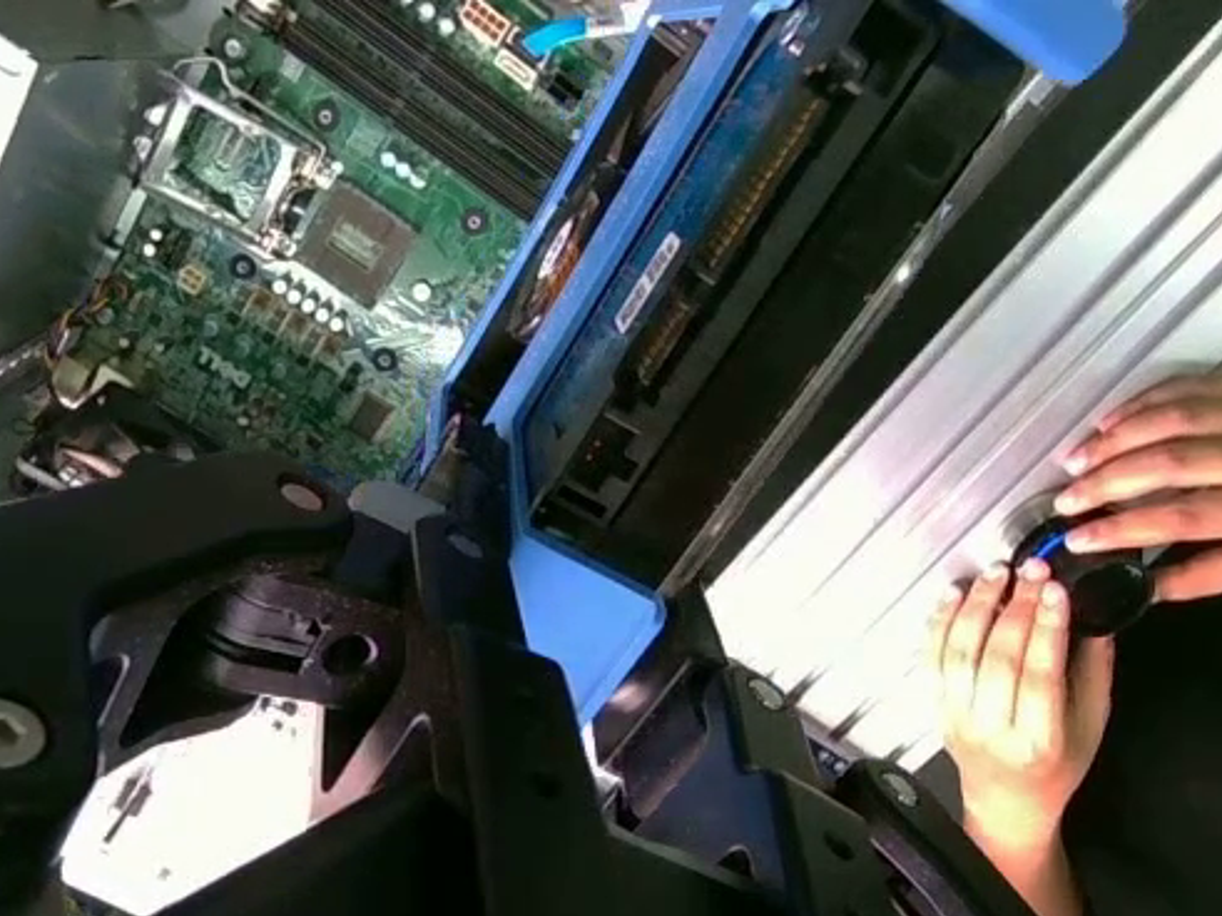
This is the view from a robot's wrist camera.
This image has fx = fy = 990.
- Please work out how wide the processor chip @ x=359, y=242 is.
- In reality, the processor chip @ x=359, y=242 is 4.2cm wide.
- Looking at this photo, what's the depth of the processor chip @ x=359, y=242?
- Along the camera's viewing axis, the processor chip @ x=359, y=242 is 43.2cm out.
